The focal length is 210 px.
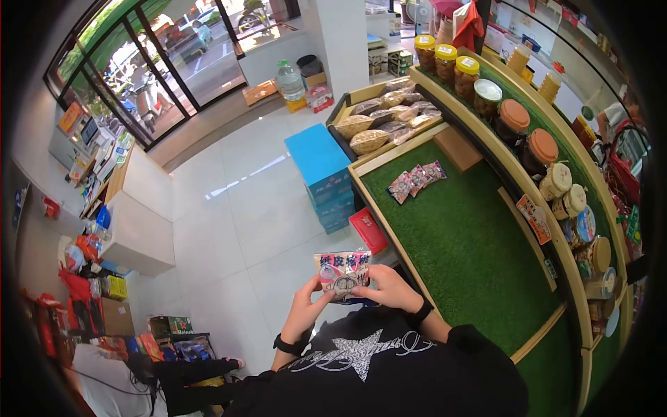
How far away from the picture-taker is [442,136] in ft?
3.006

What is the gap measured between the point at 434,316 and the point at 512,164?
17.89 inches

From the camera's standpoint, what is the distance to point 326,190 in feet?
3.475

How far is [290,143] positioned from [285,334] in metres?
0.959

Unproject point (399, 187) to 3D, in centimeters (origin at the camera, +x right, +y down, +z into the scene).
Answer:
(28.9, -7.1, 87.2)

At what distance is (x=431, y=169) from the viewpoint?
858mm

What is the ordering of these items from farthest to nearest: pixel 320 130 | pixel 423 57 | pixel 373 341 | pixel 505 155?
pixel 320 130 → pixel 423 57 → pixel 505 155 → pixel 373 341

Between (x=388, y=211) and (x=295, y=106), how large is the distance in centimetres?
170.4

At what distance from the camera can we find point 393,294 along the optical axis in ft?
1.135

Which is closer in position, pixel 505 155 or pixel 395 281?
pixel 395 281

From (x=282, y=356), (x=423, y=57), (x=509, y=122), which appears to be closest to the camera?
(x=282, y=356)

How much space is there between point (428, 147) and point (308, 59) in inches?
63.91

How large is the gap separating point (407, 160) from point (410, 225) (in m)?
0.309

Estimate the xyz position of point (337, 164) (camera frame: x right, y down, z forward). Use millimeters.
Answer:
(27, -189, 1000)

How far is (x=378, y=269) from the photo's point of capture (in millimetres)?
383

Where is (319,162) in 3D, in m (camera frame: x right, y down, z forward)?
(-0.057, -0.196, 1.007)

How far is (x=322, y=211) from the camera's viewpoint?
118.9cm

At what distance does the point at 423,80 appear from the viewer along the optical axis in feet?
1.941

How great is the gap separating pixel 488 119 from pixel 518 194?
0.772 feet

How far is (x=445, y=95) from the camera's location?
0.548 m

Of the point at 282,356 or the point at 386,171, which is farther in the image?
the point at 386,171

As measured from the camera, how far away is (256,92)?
2.610 metres
